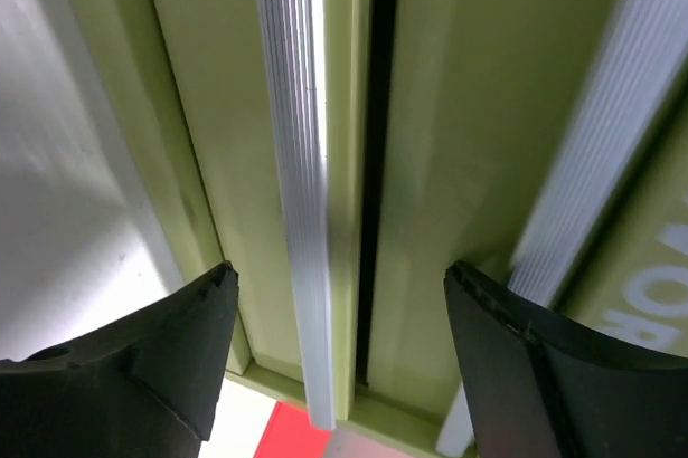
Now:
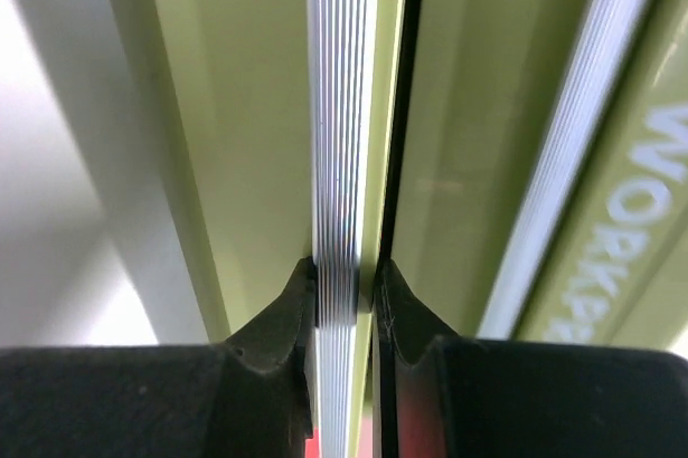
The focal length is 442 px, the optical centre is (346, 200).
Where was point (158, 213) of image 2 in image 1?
[109, 220]
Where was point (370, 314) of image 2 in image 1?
on the gripper
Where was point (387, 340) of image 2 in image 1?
on the gripper
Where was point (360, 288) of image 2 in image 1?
on the gripper
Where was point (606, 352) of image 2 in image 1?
on the gripper
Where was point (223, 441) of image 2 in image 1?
on the gripper
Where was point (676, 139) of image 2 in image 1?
out of view
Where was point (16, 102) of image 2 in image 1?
out of view
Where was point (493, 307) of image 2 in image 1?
hidden
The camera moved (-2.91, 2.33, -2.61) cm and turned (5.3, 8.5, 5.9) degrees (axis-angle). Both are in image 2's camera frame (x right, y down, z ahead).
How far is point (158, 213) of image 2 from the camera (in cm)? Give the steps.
Match in image 1: (109, 220)
Lens distortion: small
With the camera's turn undone = (109, 220) rotated by (-5.3, -8.5, -5.9) degrees = (19, 296)
Parallax in x = 19 - 158 = -139 px
Pixels from centre = 19 - 346 = -327 px
Depth = (focal length · move right - pixels from centre · move ahead) / parallax = (442 · (-2.91) - (-327) · (-2.61)) / (-139) = (-1286.22 - 853.47) / (-139) = -2139.69 / (-139) = 15.4 cm
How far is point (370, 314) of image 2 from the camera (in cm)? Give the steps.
Match in image 1: it moves with the camera, so can't triangulate
Depth by eye ≈ 9.6 cm
